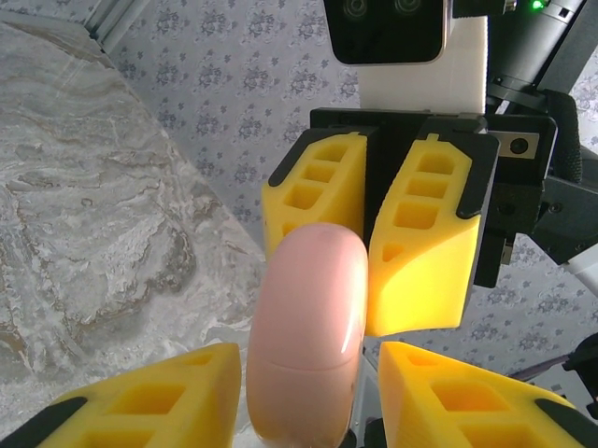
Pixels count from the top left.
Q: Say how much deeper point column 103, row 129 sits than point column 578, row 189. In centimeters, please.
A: 32.2 centimeters.
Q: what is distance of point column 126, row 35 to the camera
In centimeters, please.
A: 67.0 centimeters.
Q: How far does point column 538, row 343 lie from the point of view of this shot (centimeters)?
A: 69.8 centimeters.
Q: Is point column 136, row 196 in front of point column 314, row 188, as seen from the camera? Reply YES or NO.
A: NO.
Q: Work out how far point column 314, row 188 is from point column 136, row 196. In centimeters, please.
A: 44.9 centimeters.
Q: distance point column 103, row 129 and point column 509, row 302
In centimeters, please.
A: 74.7 centimeters.
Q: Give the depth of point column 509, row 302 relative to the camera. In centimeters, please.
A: 68.3 centimeters.
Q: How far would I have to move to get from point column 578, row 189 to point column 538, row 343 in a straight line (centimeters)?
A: 64.0 centimeters.
